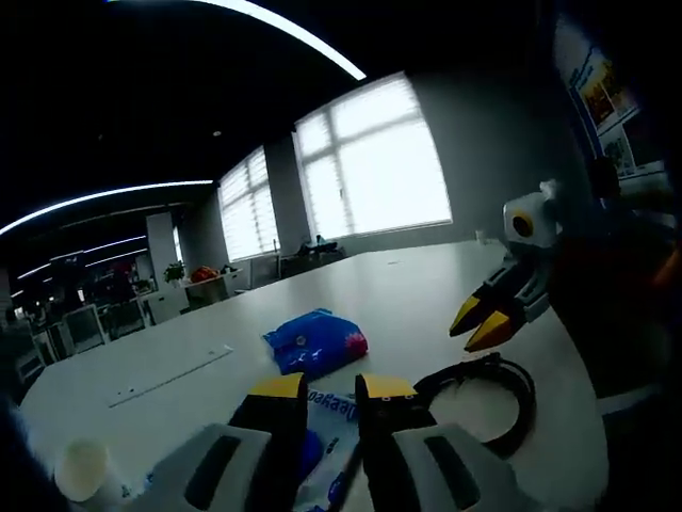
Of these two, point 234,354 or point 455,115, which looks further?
point 455,115

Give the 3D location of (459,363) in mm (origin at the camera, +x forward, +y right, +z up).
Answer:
(216, 139, -110)

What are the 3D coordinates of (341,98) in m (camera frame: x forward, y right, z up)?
(2.395, 0.035, 2.264)

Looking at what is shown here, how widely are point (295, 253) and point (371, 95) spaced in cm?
246.7

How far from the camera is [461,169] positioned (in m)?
1.791

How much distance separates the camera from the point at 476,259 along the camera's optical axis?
30.20 inches

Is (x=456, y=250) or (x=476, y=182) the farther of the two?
(x=476, y=182)

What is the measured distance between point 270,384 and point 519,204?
0.900ft

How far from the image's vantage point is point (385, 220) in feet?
8.203

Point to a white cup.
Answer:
[83,469]

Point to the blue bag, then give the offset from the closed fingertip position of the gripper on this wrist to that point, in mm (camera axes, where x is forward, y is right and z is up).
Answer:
(314, 341), offset (170, -30, -50)

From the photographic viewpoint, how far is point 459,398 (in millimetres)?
174

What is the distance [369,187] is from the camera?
251.2cm

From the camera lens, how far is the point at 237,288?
120.54 inches

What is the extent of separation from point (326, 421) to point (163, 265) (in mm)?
5331

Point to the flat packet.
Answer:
(325, 416)

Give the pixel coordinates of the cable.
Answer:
(485,395)

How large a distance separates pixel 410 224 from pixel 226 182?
13.229 feet

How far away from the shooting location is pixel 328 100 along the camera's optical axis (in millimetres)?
2512

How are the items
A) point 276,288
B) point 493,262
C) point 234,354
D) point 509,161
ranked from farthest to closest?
1. point 509,161
2. point 276,288
3. point 493,262
4. point 234,354

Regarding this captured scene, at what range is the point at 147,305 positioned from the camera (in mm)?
2027

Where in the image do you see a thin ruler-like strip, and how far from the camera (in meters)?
(171, 376), 0.293 meters
